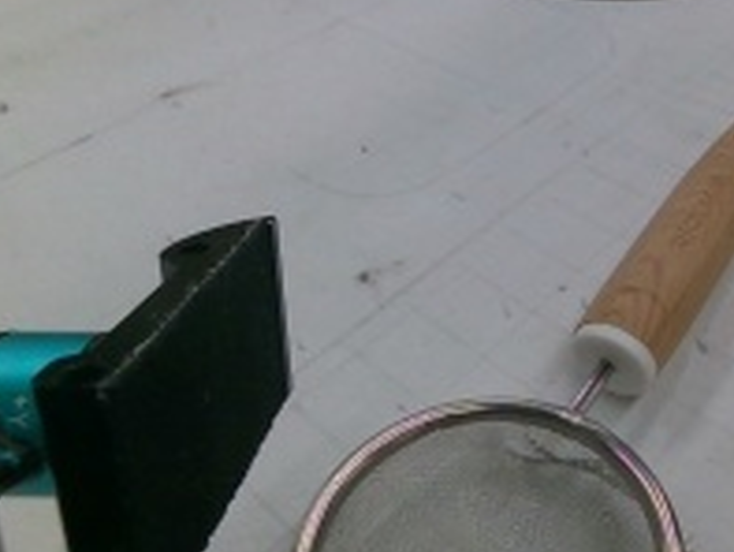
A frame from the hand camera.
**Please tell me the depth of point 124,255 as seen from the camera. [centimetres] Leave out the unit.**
23.6

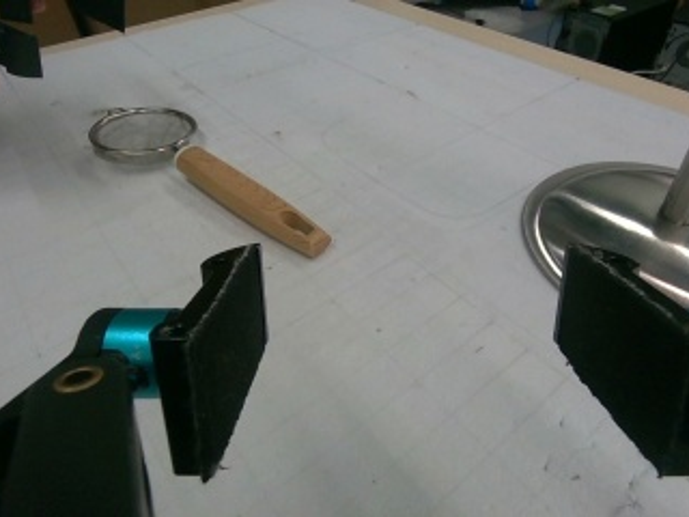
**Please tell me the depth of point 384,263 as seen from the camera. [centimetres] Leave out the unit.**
24.2

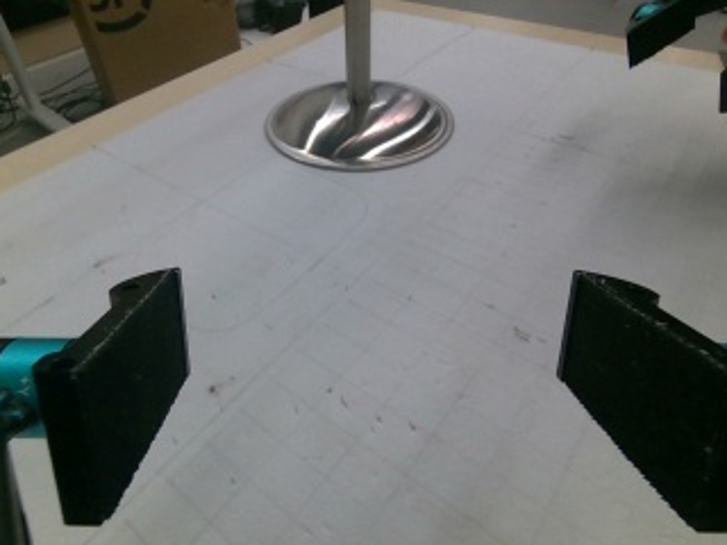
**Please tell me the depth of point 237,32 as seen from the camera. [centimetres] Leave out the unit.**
180.8

